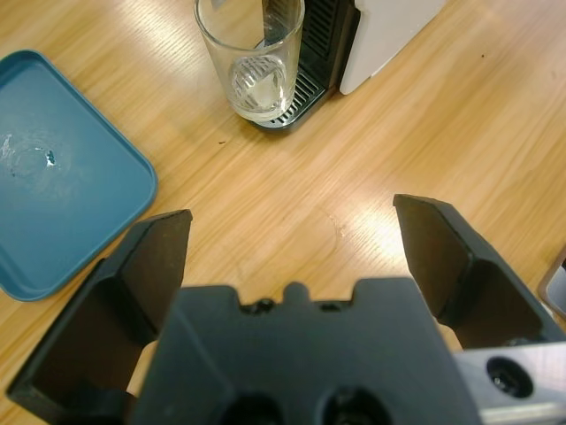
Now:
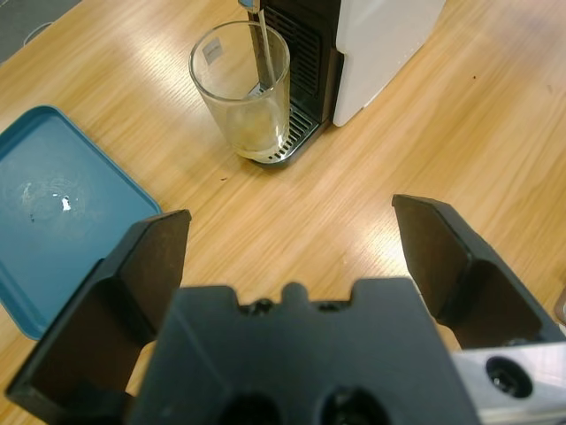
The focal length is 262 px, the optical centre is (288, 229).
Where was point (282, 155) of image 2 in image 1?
[285, 120]
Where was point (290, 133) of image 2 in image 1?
[295, 97]
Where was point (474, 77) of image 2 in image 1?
[483, 56]
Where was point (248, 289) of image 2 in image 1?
[245, 257]
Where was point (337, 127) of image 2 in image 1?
[343, 96]
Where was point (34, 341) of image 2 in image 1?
[18, 303]
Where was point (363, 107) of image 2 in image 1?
[370, 76]
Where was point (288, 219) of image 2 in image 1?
[288, 188]
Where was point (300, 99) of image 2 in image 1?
[307, 61]
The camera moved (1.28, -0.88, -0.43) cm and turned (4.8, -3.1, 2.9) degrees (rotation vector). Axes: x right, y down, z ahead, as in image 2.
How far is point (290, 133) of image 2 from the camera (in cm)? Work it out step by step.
Match in image 1: (295, 97)
Lens distortion: small
With the camera's turn undone = (295, 97) rotated by (-4.8, 3.1, -2.9) degrees = (303, 123)
Parallax in x = 303 - 290 = 13 px
Pixels from centre = 303 - 288 = 15 px
Depth = (focal length · move right - pixels from centre · move ahead) / parallax = (262 · 1.28 - 15 · (-0.43)) / 13 = (335.36 - (-6.45)) / 13 = 341.81 / 13 = 26.3 cm
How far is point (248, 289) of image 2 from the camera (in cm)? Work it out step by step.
Match in image 1: (245, 257)
Lens distortion: small
With the camera's turn undone = (245, 257) rotated by (-4.8, 3.1, -2.9) degrees = (261, 281)
Parallax in x = 261 - 248 = 13 px
Pixels from centre = 261 - 288 = -27 px
Depth = (focal length · move right - pixels from centre · move ahead) / parallax = (262 · 1.28 - (-27) · (-0.43)) / 13 = (335.36 - 11.61) / 13 = 323.75 / 13 = 24.9 cm
